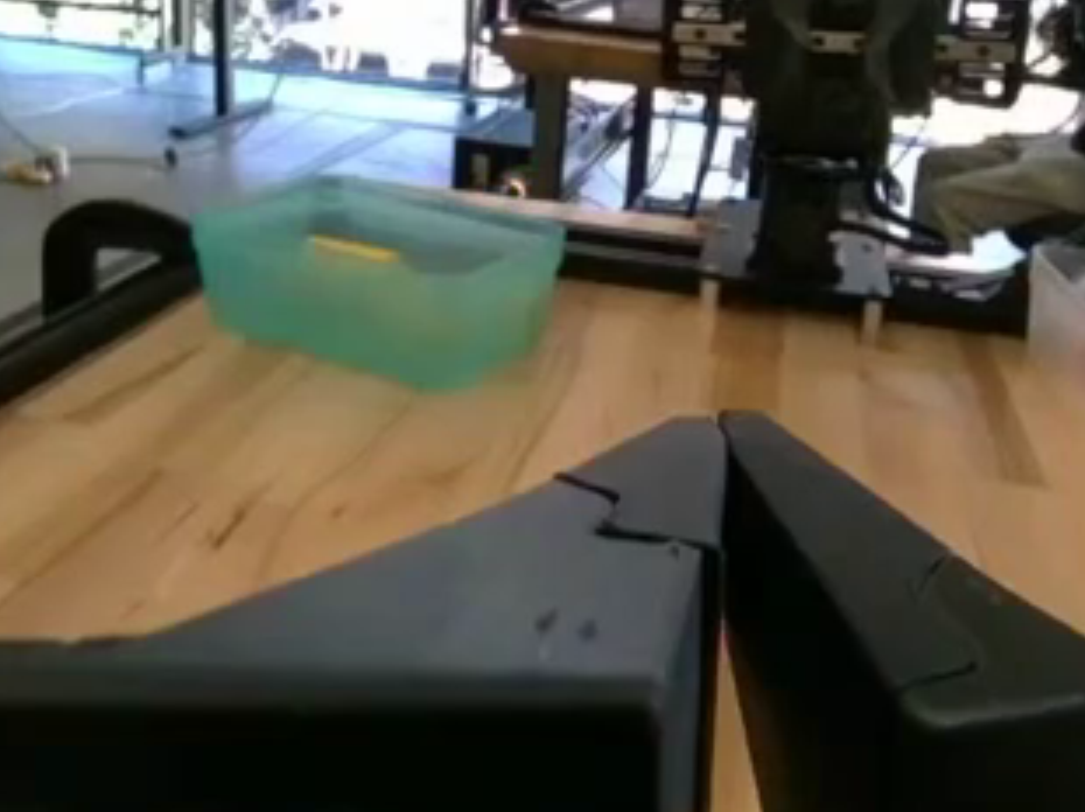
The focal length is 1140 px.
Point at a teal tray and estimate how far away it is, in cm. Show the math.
Position in the image: (379, 278)
Edges: (197, 240), (545, 318)
Size in the image = √((545 - 197)² + (318 - 240)²) = 357 px
Real size ≈ 19.7 cm
Distance from the camera = focal length × real size / size in the image = 1140 × 19.7 / 357 = 62.9 cm
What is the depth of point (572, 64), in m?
2.026
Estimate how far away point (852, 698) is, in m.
0.065
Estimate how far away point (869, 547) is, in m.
0.075
